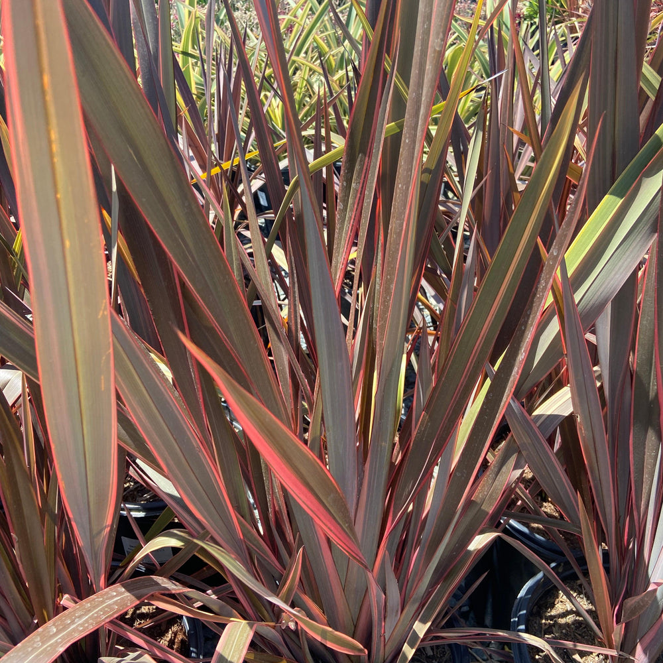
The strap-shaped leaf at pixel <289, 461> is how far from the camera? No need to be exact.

Approx. 923 mm

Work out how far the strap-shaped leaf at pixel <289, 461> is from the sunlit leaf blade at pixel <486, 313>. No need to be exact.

Approx. 305 mm

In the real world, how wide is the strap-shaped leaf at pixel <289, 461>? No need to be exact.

Approx. 45 mm

